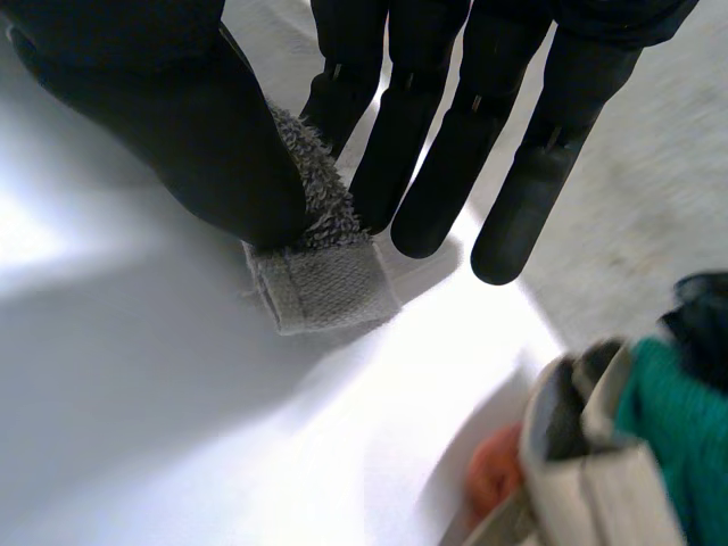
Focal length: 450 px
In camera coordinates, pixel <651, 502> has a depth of 14.6 cm.
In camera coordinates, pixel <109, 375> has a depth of 14.5 cm.
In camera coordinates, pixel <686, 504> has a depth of 15.0 cm.
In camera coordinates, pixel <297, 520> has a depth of 16.6 cm.
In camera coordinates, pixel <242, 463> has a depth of 16.3 cm.
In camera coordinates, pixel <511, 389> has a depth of 36.5 cm.
